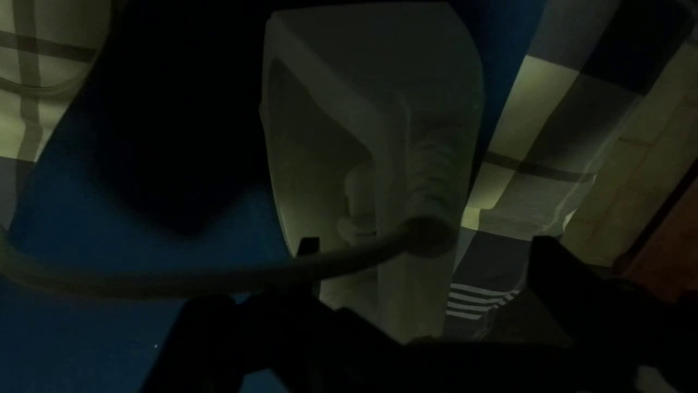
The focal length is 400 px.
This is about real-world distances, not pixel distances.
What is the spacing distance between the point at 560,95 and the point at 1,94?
35.6cm

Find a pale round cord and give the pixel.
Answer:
(136,283)

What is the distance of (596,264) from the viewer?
59.27 inches

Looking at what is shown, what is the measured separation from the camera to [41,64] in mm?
221

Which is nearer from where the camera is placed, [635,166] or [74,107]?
[74,107]

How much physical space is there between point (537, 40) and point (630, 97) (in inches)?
4.07

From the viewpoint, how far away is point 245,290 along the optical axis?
0.404ft

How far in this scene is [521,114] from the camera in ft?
0.966

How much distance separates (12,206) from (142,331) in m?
0.129

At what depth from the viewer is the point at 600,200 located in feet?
4.371

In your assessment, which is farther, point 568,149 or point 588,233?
point 588,233

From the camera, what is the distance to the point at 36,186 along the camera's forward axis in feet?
0.826

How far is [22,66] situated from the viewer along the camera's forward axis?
22.0cm

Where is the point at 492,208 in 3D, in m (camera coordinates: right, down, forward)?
(0.120, 0.008, 0.340)

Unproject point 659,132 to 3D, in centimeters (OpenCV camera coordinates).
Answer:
(93.5, -20.2, 121.8)

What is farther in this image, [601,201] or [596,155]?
[601,201]

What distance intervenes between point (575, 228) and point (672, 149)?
14.65 inches

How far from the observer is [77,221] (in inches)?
10.51
